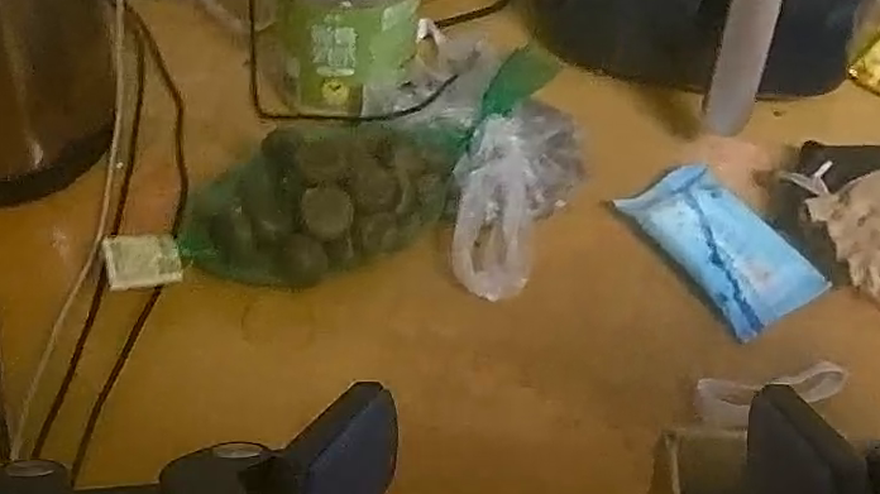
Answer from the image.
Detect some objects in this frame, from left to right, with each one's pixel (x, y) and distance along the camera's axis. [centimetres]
green mesh bag: [312, 204], 48.1 cm
blue wipes packet: [752, 277], 53.6 cm

